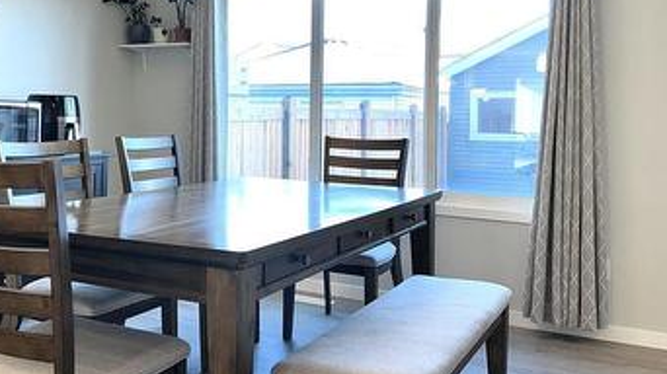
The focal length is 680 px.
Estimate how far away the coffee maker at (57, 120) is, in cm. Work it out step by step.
Opposite edges: (28, 100), (78, 100)
Real span ~ 28.0 cm
Apparent span = 78 - 28 = 50 px
Distance = focal length * real span / apparent span = 680 * 28.0 / 50 = 380.8 cm
